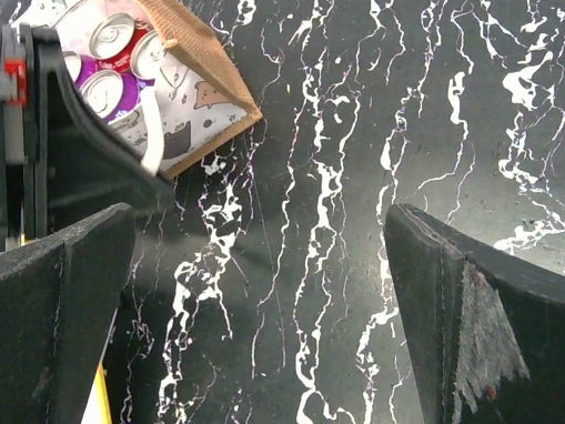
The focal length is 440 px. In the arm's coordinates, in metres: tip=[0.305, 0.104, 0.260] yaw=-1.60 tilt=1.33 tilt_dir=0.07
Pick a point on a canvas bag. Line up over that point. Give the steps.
Canvas bag: pixel (207, 74)
Going straight down, the gripper lands at: (383, 296)
Gap right in the picture ≈ -0.108 m
Gap up in the picture ≈ 0.170 m
Picture right, in the arm's axes = (cos(yaw), sin(yaw)) = (cos(-1.60), sin(-1.60)) = (-0.029, -1.000)
Picture up, in the arm's axes = (-sin(yaw), cos(yaw)) = (1.000, -0.029)
Move = gap right * picture right + gap up * picture up = -0.108 * (-0.029, -1.000) + 0.170 * (1.000, -0.029) = (0.173, 0.103) m
Goal = tip + move = (0.305, 0.104) + (0.173, 0.103) = (0.478, 0.207) m
Length of the move = sqrt(0.173^2 + 0.103^2) = 0.201 m
Lined up before moving (within 0.02 m)? 0.201 >= 0.02, so no
